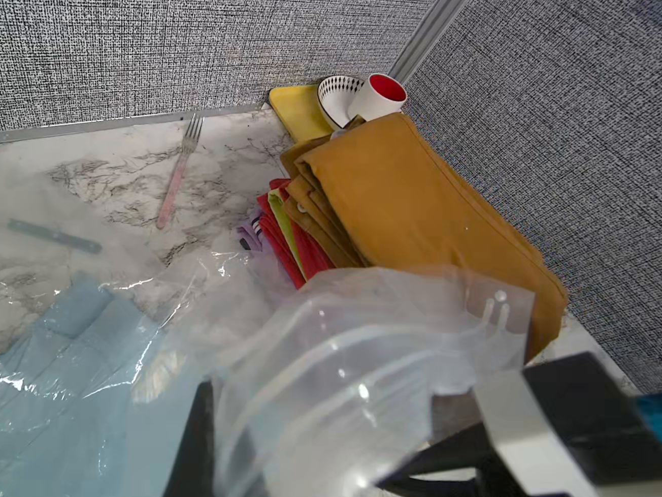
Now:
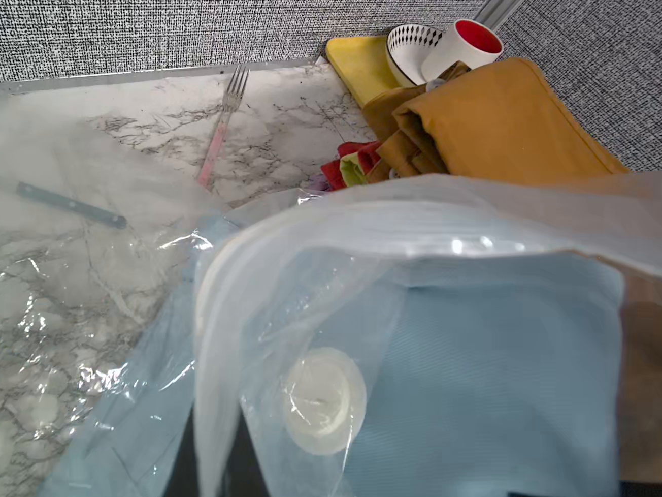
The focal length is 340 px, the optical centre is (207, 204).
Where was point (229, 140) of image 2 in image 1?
[187, 177]
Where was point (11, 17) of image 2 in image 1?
[1, 80]
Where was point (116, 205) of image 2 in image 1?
[92, 235]
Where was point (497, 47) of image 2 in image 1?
[402, 96]
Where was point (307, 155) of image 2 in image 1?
[253, 187]
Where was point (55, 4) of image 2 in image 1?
[38, 70]
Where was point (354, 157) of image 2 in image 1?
[277, 191]
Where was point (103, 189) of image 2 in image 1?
[81, 221]
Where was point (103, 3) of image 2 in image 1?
[79, 68]
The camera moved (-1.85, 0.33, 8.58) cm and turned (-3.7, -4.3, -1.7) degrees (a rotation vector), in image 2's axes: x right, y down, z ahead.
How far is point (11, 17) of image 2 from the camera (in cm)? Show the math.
In image 1: (1, 80)
Lens distortion: small, but non-square pixels can throw off triangulation
Estimated depth ~ 38.9 cm
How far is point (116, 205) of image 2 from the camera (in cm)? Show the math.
In image 1: (92, 235)
Lens distortion: small
Corrected for the turn = (92, 235) rotated by (3.7, 4.3, 1.7) degrees = (120, 210)
Shift in y = 210 - 205 = 5 px, too small to triangulate
Estimated depth ~ 36.3 cm
